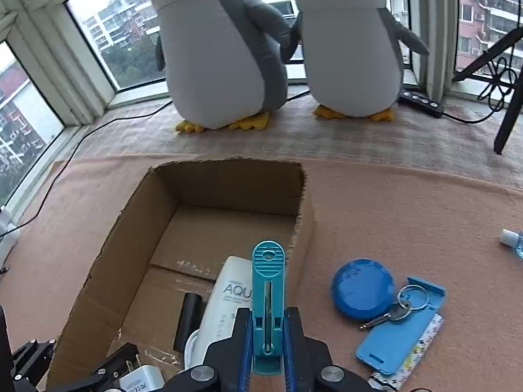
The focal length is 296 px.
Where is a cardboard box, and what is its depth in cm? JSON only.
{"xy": [99, 281], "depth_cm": 23.8}
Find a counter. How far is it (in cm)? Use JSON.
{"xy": [481, 363], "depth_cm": 16.9}
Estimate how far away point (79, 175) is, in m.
0.459
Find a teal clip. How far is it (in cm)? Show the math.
Location: (267, 291)
Opposite edges: (268, 239), (268, 374)
Apparent span = 374 - 239 = 135 px
Physical span ≈ 5.7 cm
Depth = focal length * physical span / apparent span = 296 * 5.7 / 135 = 12.5 cm
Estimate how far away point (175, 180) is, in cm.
29.7
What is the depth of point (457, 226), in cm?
23.5
